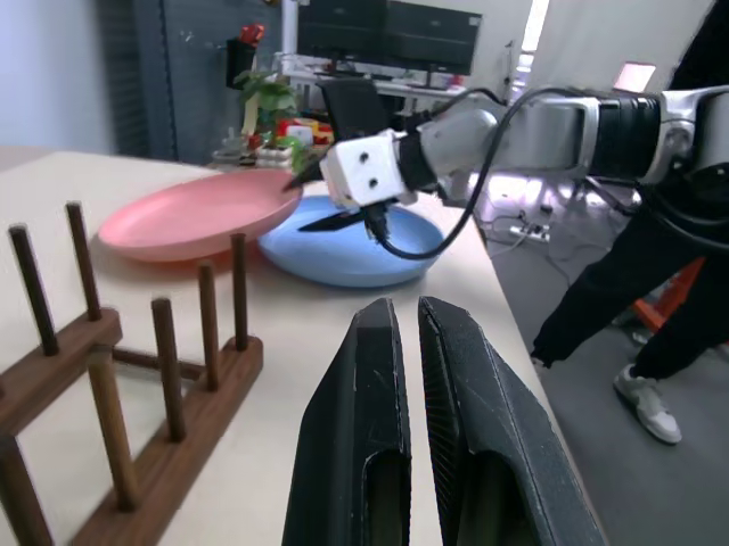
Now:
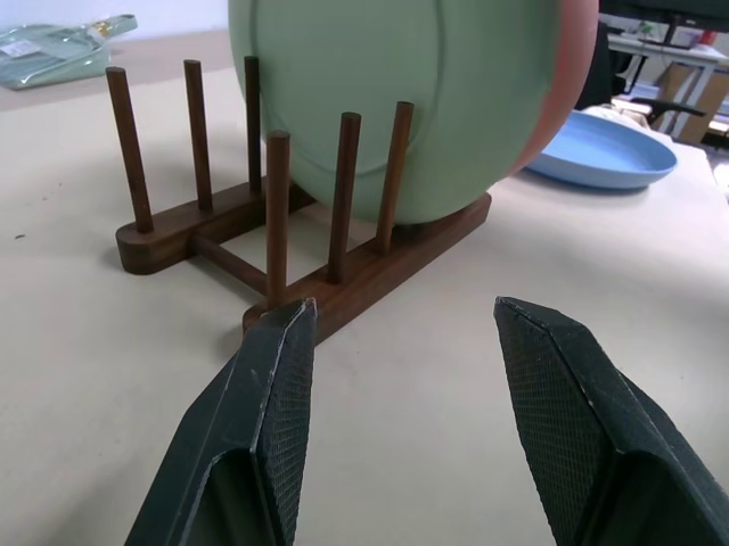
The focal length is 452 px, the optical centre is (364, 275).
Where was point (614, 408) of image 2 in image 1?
on the gripper
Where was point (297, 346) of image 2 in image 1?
on the gripper
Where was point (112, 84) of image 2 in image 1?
out of view
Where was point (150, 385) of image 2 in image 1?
out of view
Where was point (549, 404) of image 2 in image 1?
on the gripper
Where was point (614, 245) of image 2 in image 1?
hidden
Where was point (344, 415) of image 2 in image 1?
out of view
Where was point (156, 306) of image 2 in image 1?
out of view
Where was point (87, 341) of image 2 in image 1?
out of view
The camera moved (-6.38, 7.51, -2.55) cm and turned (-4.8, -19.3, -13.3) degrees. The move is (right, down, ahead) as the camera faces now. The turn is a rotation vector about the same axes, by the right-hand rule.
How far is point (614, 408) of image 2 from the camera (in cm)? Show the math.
In image 1: it moves with the camera, so can't triangulate
Depth by eye ≈ 6.3 cm
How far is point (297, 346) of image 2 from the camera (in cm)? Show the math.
In image 1: it moves with the camera, so can't triangulate
Depth by eye ≈ 8.5 cm
